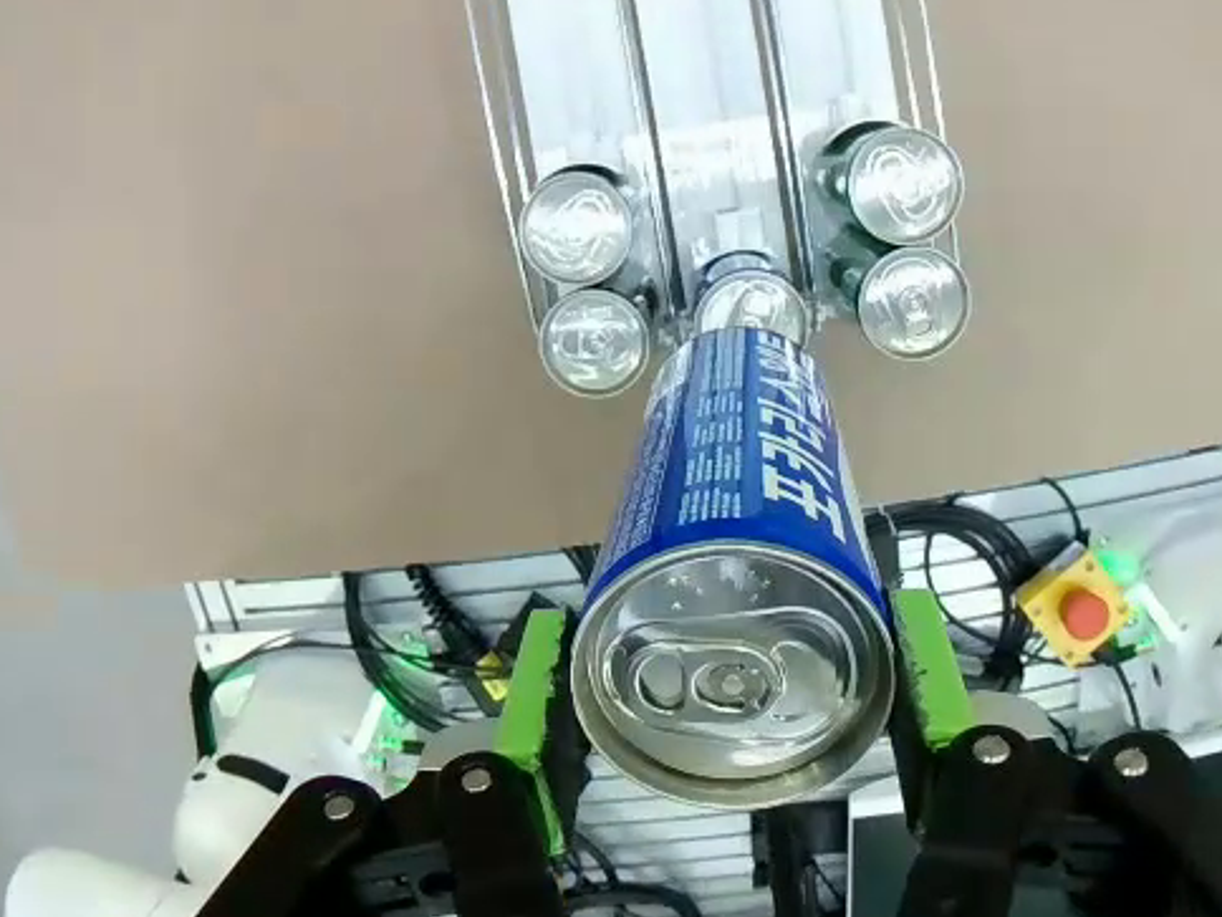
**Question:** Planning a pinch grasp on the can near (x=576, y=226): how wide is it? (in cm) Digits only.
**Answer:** 5.1

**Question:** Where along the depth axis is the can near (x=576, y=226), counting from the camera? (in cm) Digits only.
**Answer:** 41.1

